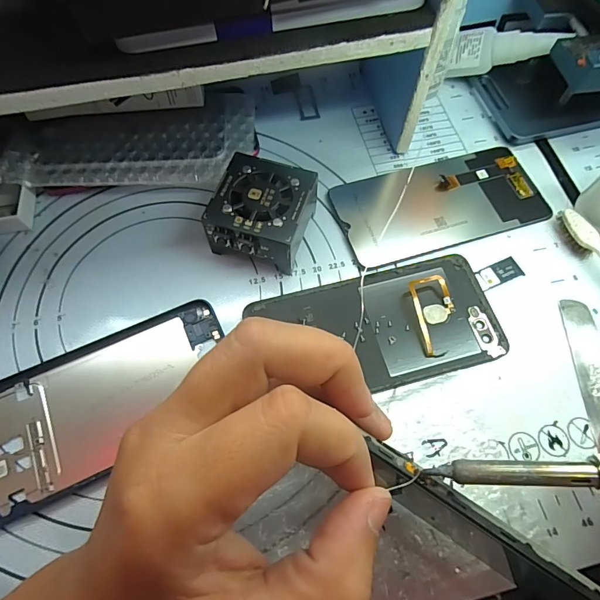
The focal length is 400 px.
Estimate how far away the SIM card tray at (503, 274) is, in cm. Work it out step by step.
Edges: (478, 282), (519, 265)
True size ≈ 2.9 cm
Size in the image = √((519 - 478)² + (282 - 265)²) = 44 px
Distance from the camera = focal length × true size / size in the image = 400 × 2.9 / 44 = 26.4 cm
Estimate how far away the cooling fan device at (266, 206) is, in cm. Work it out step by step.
Edges: (274, 161), (245, 256)
True size ≈ 6.3 cm
Size in the image = √((274 - 245)² + (256 - 161)²) = 99 px
Distance from the camera = focal length × true size / size in the image = 400 × 6.3 / 99 = 25.5 cm
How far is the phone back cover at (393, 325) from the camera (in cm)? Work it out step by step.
Edges: (243, 317), (468, 262)
True size ≈ 14.1 cm
Size in the image = √((468 - 243)² + (317 - 262)²) = 232 px
Distance from the camera = focal length × true size / size in the image = 400 × 14.1 / 232 = 24.3 cm
